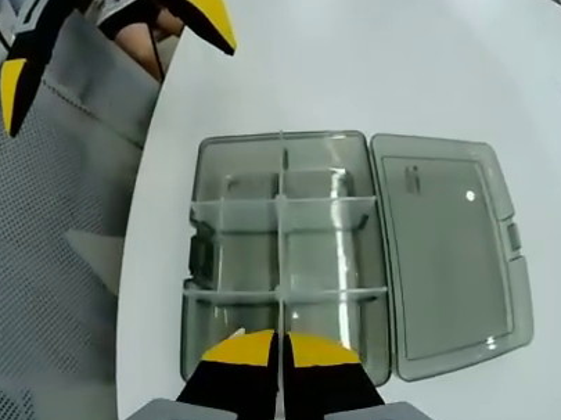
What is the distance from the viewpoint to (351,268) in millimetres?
203

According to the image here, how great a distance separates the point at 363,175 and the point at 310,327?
114 mm

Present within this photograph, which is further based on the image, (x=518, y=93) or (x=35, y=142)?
(x=518, y=93)

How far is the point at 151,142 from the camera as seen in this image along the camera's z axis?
0.875 feet

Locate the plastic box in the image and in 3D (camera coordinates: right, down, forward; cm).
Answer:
[237, 244], at (-3.2, 2.6, 21.8)

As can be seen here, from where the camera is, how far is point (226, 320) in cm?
19.6

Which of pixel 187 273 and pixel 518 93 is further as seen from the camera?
pixel 518 93

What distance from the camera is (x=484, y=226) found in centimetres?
18.2

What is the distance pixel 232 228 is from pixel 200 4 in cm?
15.7

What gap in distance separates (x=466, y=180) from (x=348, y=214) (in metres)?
0.103

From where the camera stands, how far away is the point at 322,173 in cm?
23.4

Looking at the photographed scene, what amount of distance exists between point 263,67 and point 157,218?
19.6 cm

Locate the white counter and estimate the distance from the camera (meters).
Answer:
(391, 42), 0.302 meters

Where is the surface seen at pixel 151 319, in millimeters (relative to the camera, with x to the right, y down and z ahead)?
(-99, 85, 199)

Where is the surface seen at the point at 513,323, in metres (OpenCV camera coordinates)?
(0.166, 0.083, 0.149)

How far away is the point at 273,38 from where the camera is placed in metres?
0.317

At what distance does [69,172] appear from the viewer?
213 mm

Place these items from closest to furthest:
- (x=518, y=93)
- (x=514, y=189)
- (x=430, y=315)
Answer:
(x=430, y=315) → (x=514, y=189) → (x=518, y=93)

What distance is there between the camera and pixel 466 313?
0.160 m
